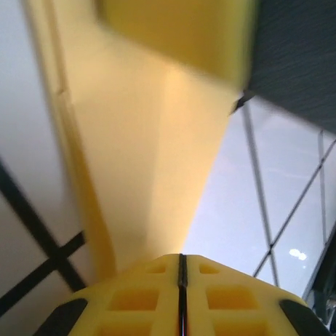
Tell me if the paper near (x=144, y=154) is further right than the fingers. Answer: no
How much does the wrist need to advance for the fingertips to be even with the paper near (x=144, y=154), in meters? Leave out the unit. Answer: 0.015
